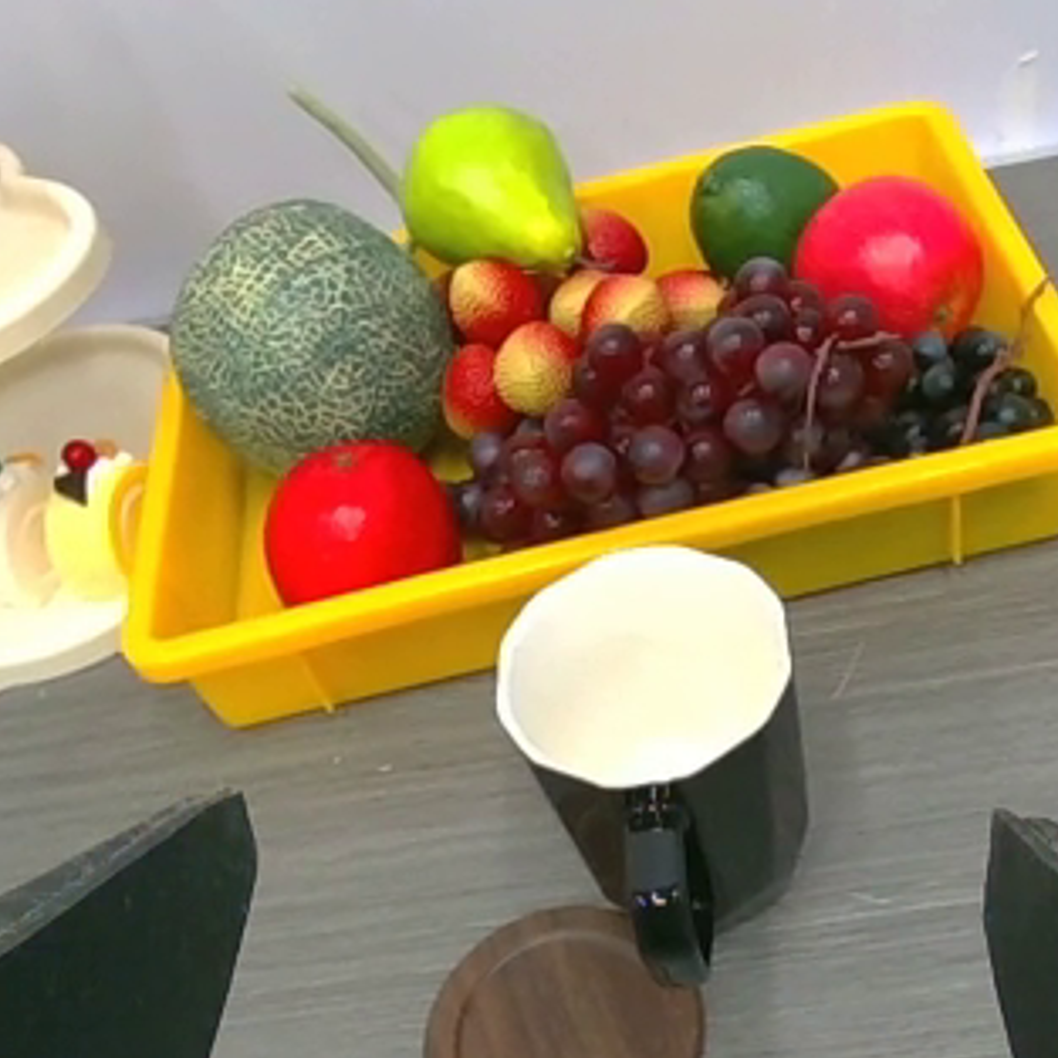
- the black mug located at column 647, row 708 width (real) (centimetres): 7.4
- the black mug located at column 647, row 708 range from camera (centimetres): 37.3
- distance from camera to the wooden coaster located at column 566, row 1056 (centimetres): 41.1
